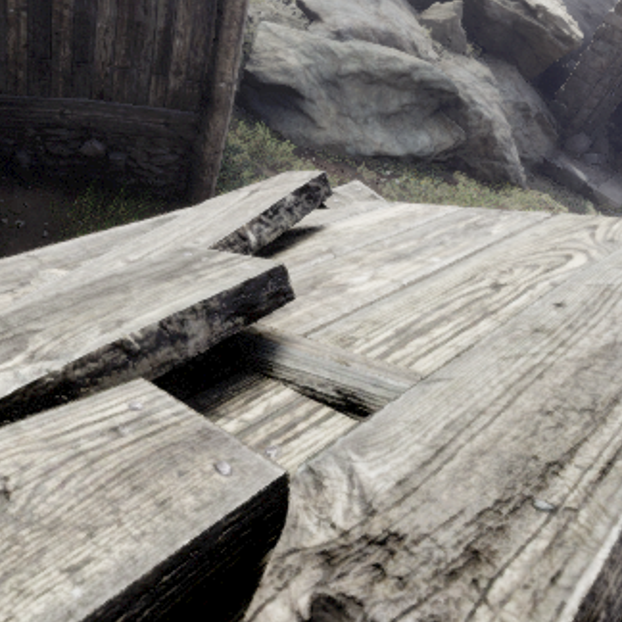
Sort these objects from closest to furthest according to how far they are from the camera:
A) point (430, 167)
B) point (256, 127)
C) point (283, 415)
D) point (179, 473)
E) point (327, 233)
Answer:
1. point (179, 473)
2. point (283, 415)
3. point (327, 233)
4. point (256, 127)
5. point (430, 167)

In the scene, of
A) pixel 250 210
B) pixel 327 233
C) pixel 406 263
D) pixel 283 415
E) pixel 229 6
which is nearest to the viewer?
pixel 283 415

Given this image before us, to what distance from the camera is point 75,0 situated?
668 centimetres

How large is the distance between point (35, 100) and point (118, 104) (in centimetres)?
100

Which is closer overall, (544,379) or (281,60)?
(544,379)

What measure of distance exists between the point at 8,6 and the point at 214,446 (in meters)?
7.23

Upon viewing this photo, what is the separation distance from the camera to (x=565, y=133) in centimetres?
2081

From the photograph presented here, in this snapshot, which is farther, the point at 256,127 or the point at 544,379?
the point at 256,127

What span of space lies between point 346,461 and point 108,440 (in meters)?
0.40

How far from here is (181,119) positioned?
27.0ft

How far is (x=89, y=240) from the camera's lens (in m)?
2.76

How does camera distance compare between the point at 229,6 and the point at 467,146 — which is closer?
the point at 229,6

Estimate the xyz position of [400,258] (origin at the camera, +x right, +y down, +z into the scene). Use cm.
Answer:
(34, -21, 239)

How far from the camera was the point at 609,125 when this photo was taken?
2173cm

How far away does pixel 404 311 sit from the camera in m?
1.84

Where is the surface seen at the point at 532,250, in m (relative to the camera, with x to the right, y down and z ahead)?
(0.82, -0.23, 2.34)

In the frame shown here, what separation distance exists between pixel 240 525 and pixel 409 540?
9.8 inches

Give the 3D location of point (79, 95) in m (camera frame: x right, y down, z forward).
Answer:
(-2.91, -2.72, 7.44)

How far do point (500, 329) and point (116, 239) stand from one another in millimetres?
1956

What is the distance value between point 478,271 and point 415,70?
14.0 metres

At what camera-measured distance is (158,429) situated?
106 centimetres

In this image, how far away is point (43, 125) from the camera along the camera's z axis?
24.6 feet

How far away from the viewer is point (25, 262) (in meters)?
2.55
